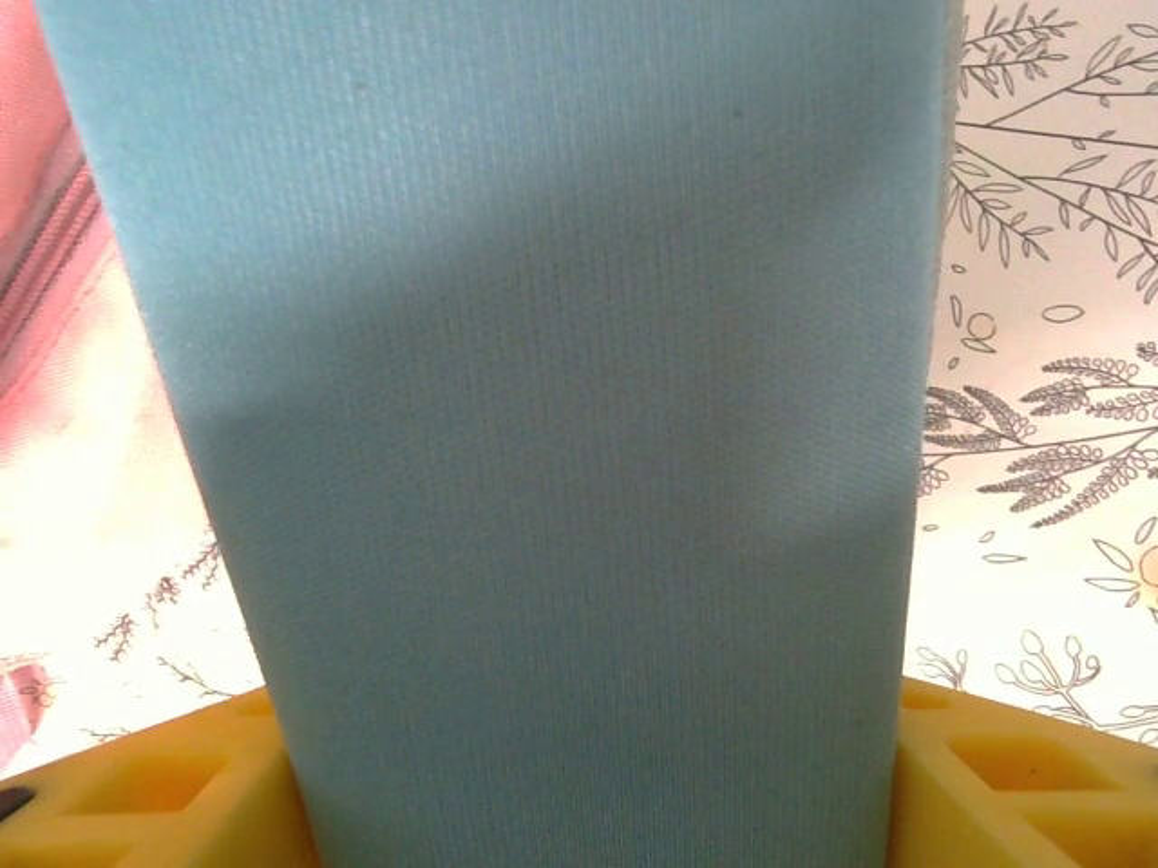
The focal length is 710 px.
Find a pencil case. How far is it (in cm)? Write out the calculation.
Location: (543, 360)
Opposite edges: (183, 434), (920, 434)
Size in pixels = 920 − 183 = 737 px
True size ≈ 5.8 cm
Depth = focal length × true size ÷ size in pixels = 710 × 5.8 ÷ 737 = 5.6 cm
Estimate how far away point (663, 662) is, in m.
0.059
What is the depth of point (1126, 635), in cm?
15.9
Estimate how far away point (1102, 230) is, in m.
0.151
